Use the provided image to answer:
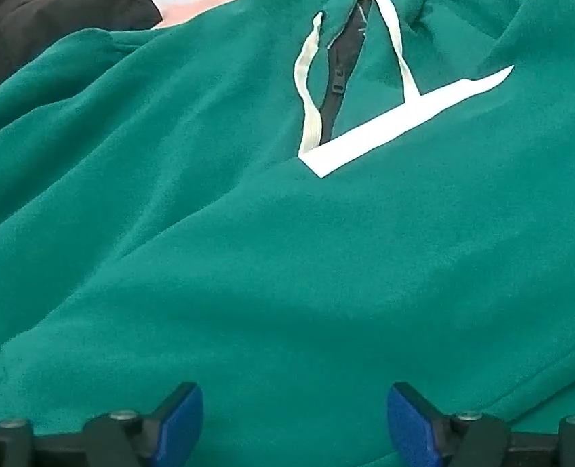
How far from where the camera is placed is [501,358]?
0.186 m

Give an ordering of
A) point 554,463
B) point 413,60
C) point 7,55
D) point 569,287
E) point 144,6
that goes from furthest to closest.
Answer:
point 144,6, point 7,55, point 413,60, point 569,287, point 554,463

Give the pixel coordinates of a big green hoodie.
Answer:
[260,234]

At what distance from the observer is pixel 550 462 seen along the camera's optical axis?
7.9 centimetres

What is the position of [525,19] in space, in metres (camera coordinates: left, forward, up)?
(-0.165, 0.308, 0.154)

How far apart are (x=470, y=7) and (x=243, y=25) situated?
0.199 meters

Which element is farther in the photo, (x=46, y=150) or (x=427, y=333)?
(x=46, y=150)

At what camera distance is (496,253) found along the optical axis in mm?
217

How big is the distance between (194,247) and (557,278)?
6.46 inches

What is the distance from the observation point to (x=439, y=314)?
20.0 centimetres

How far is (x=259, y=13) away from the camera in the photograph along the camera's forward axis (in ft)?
1.449

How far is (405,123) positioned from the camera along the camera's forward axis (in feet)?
1.004

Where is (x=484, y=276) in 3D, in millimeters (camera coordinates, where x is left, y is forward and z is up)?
(-86, 210, -18)

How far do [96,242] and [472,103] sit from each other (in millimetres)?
245

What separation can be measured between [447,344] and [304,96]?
22.7cm

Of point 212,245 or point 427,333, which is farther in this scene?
point 212,245

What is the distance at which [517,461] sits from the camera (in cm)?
8.1

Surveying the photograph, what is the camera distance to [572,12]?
0.960 ft
